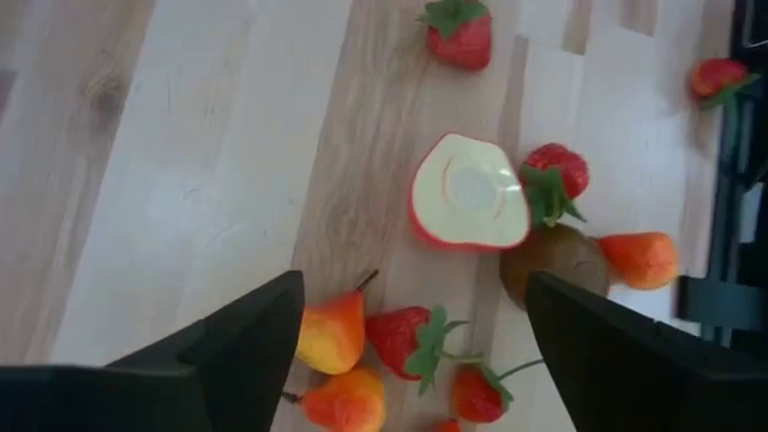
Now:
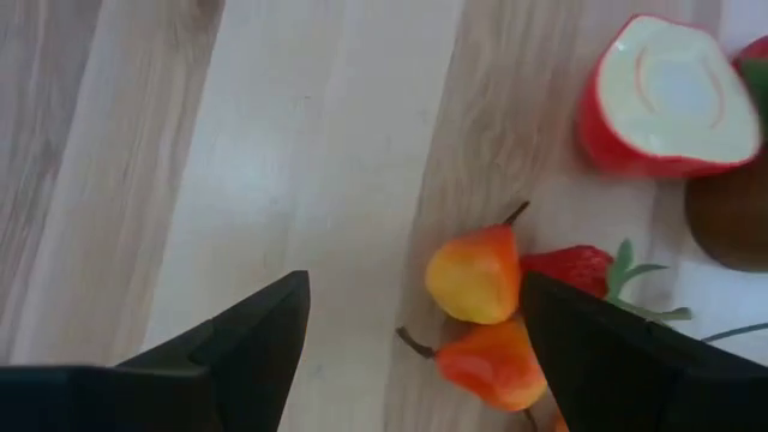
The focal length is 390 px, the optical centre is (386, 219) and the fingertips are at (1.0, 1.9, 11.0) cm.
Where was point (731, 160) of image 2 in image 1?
[506, 243]
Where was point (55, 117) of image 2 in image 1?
out of view
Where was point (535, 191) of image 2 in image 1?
[384, 261]
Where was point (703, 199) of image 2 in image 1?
[510, 265]
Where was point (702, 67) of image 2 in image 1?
[490, 173]
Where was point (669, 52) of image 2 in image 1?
[467, 162]
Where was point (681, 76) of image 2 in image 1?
[475, 180]
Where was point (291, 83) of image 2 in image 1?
[180, 176]
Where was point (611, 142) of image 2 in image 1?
[421, 232]
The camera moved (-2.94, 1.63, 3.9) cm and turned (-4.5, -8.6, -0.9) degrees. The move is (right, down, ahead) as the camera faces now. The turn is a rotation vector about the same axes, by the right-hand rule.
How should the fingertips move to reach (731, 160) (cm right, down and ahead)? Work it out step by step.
In image 1: (506, 243)
Lens distortion: small
With the camera's turn undone = (506, 243) rotated by (4.5, 8.6, 0.9) degrees = (573, 215)
Shift in x = 573 - 731 = -158 px
Pixels from centre = 573 - 386 = 187 px
Depth = (focal length · move right - pixels from centre · move ahead) / shift = (390 · (-2.94) - 187 · 3.9) / (-158) = (-1146.6 - 729.3) / (-158) = -1875.9 / (-158) = 11.9 cm
Right of the camera ≈ 10.7 cm
Down from the camera ≈ -1.8 cm
Offset = (right, down, depth) - fingertips = (10.7, -1.8, 11.9) - (1.0, 1.9, 11.0) = (9.7, -3.7, 0.9) cm
Would closing now pinch that exact spot? no
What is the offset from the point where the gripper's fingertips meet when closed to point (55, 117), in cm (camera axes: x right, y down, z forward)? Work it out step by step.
In image 1: out of view, so can't triangulate
Depth ≈ 13.6 cm
Right of the camera ≈ -11.7 cm
Down from the camera ≈ -3.6 cm
Offset = (right, down, depth) - fingertips = (-11.7, -3.6, 13.6) - (1.0, 1.9, 11.0) = (-12.7, -5.5, 2.6) cm
Would closing now pinch that exact spot? no
